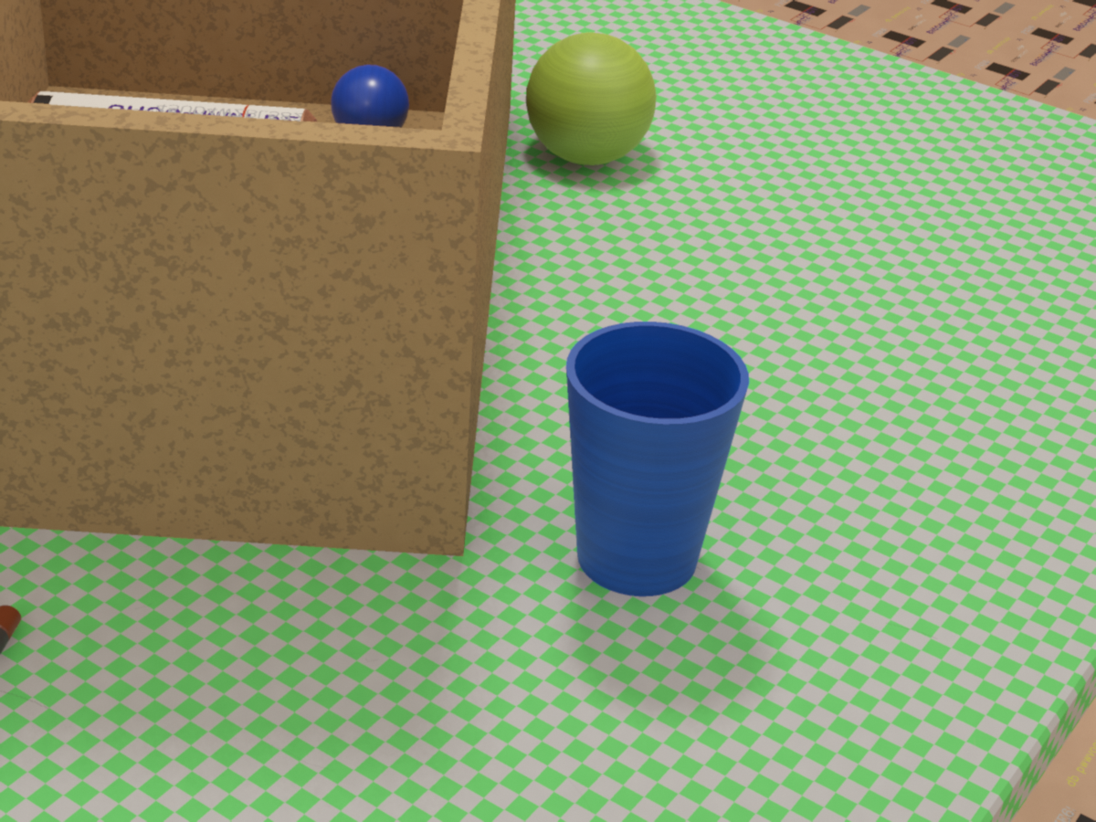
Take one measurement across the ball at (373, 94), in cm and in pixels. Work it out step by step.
Real size ≈ 3.8 cm
Opposite edges: (332, 92), (408, 97)
Apparent size = √((408 - 332)² + (97 - 92)²) = 76 px
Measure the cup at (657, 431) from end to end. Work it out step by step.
Real size ≈ 10.1 cm
Opposite edges: (657, 321), (657, 595)
Apparent size = 595 - 321 = 274 px
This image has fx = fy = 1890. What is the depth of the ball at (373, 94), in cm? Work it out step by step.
Depth = focal length × real size / apparent size = 1890 × 3.8 / 76 = 94.5 cm
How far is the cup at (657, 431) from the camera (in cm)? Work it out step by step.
Depth = focal length × real size / apparent size = 1890 × 10.1 / 274 = 69.7 cm
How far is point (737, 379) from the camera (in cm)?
67.1
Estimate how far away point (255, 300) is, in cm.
64.8
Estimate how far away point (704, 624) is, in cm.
68.7
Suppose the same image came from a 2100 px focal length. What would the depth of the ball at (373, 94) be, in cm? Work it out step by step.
Depth = focal length × real size / apparent size = 2100 × 3.8 / 76 = 105.0 cm
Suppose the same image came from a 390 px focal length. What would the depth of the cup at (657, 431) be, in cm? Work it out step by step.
Depth = focal length × real size / apparent size = 390 × 10.1 / 274 = 14.4 cm
